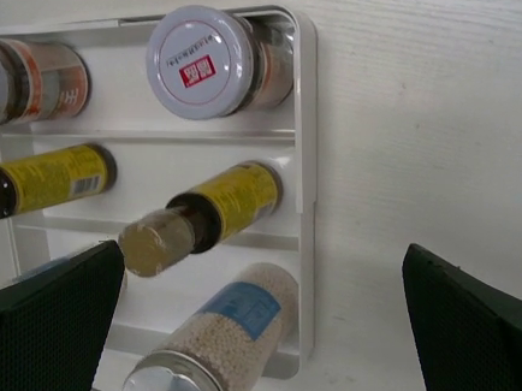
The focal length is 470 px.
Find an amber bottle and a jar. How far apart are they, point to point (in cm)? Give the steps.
Amber bottle: at (227, 197), depth ≈ 28.4 cm
Jar: at (200, 61), depth ≈ 25.5 cm
Difference across the image ≈ 7.4 cm
Depth difference = 28.4 - 25.5 = 2.9 cm
Total distance = sqrt(difference across the image^2 + depth difference^2) = sqrt(7.4^2 + 2.9^2) = 7.9 cm
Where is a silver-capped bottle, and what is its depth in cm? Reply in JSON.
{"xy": [215, 350], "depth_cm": 26.8}
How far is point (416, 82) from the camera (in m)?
0.315
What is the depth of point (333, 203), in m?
0.350
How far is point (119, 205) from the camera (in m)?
0.411
